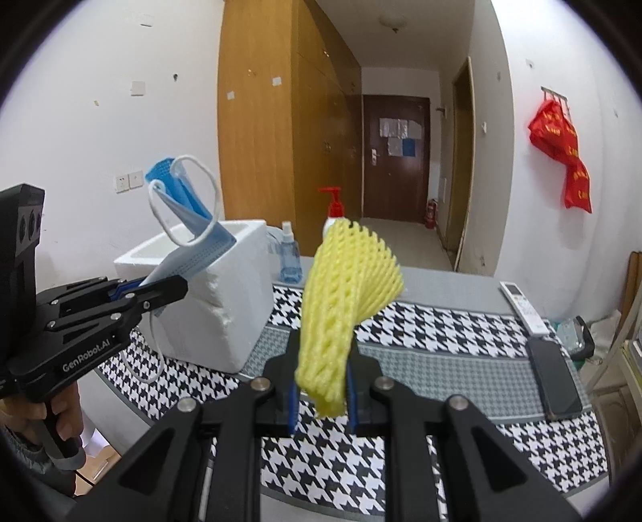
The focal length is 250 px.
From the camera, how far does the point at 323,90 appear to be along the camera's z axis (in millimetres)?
1646

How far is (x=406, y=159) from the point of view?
10.925 feet

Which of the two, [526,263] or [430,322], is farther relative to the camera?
[526,263]

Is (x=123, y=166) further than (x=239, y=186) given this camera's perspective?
No

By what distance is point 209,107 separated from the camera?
1.278 metres

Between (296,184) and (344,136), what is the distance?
1.429 meters

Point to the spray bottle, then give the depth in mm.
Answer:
(290, 261), 510 mm

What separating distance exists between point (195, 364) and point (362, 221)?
3.653 meters

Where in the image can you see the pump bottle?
(334, 213)

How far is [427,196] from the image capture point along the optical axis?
3.470 m

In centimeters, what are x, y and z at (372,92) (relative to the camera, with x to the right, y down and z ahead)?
(79.0, -279.7, 299.1)

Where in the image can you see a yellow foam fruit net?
(341, 297)

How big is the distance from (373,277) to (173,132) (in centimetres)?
155.6

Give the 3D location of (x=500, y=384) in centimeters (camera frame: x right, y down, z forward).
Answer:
(24.7, 15.3, 24.6)

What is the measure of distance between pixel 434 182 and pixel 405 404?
12.981 feet

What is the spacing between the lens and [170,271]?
0.537ft

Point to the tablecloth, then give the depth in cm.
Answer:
(441,349), 32.4 cm

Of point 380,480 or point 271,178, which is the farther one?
point 271,178

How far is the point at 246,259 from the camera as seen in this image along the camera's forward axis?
306mm

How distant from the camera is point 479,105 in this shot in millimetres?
1239

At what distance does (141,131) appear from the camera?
87.2 centimetres
